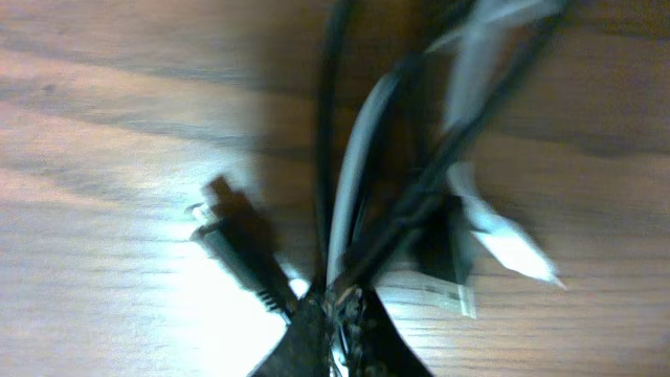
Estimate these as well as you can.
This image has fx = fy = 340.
Q1. Depth estimate for the point at (549, 191), please. (in mm) Just the number.
A1. 85

Q2. Need depth of the point at (184, 157) from the camera. (in mm) Just the number.
A2. 86

Q3. please estimate depth for the point at (572, 31)
(in mm) Just the number.
A3. 72

Q4. Tell me the distance from the viewpoint to the point at (203, 29). (in mm) Just the number.
A4. 75

Q5. the depth at the point at (474, 241), in mm? Just the number.
A5. 89

